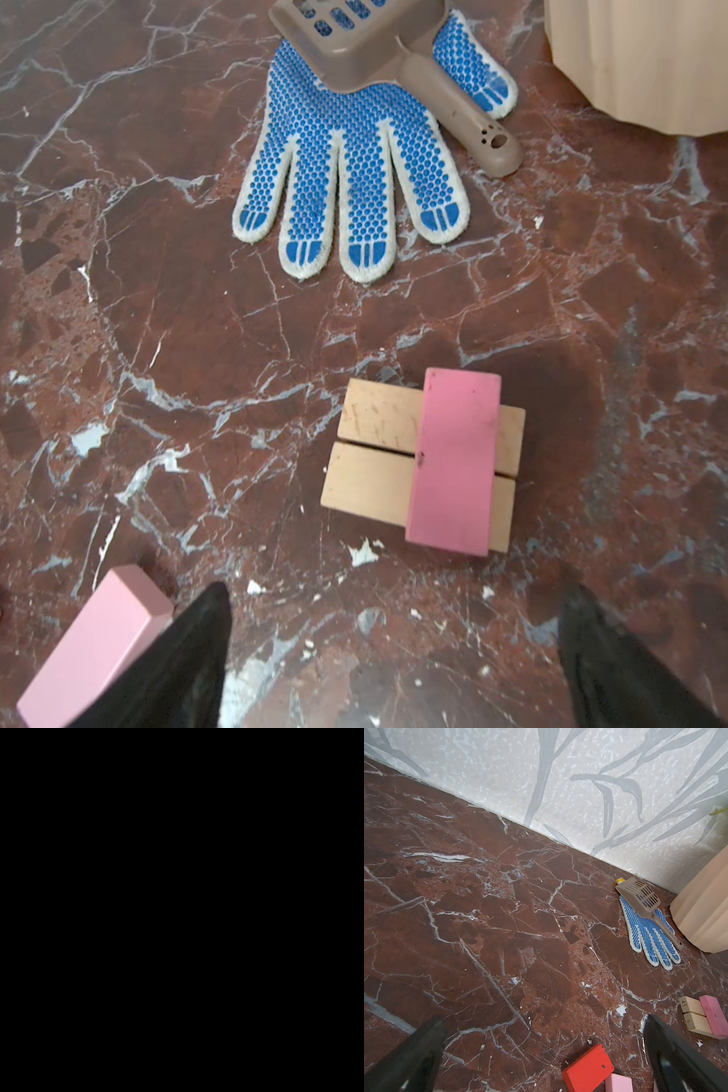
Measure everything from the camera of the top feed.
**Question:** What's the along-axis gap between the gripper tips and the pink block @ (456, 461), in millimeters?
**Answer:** 56

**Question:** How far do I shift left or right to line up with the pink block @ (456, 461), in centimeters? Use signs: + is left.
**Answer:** -2.6

